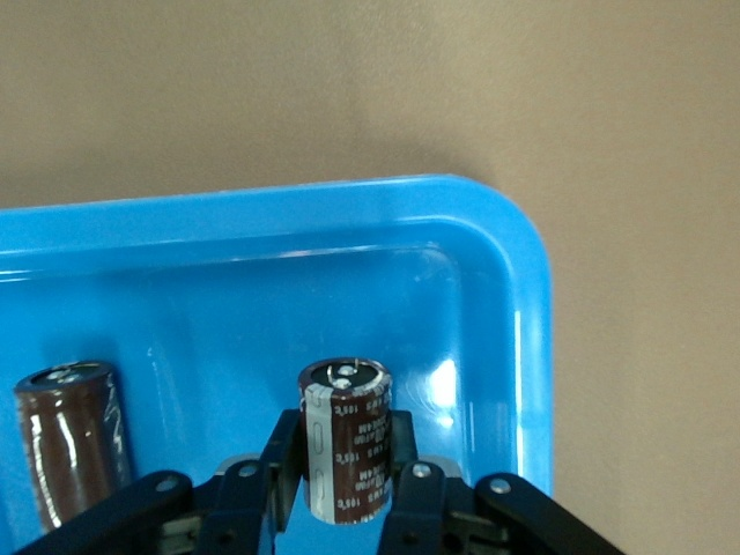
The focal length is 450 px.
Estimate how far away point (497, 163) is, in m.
0.163
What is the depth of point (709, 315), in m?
0.173
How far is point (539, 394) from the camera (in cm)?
14.4
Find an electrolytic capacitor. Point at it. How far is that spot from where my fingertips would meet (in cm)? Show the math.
Where the fingertips would meet: pixel (345, 451), depth ≈ 16.4 cm
Electrolytic capacitor: pixel (345, 445), depth ≈ 13.7 cm
Forward = object depth - fingertip depth = 13.7 - 16.4 = -2.7 cm
Right of the fingertips ≈ 0.2 cm
Down from the fingertips ≈ -1.2 cm
Straight-line distance = √(forward² + right² + down²) = √((-2.7)² + 0.2² + (-1.2)²) = 3.0 cm
